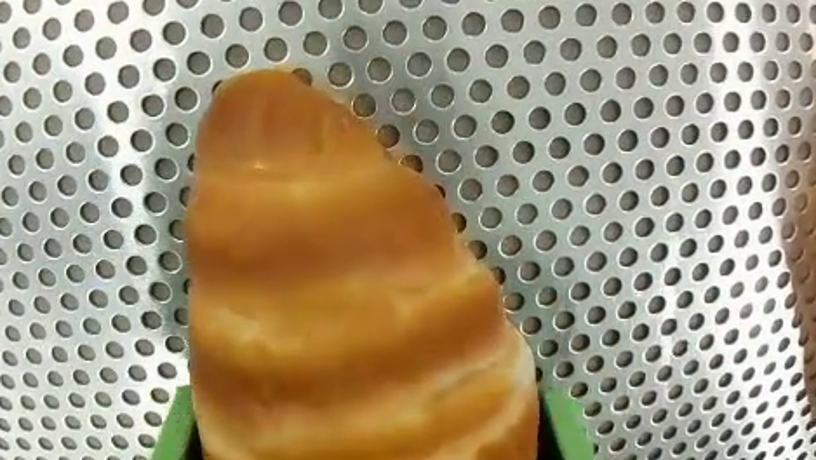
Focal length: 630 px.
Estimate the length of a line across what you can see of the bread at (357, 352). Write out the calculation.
Actual size ≈ 6.4 cm
Edge pixels: (190, 357), (525, 347)
Size in pixels = sqrt((525 - 190)^2 + (357 - 347)^2) = 335 px
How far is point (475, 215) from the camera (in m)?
0.136
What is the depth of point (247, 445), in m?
0.106
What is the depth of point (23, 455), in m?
0.156
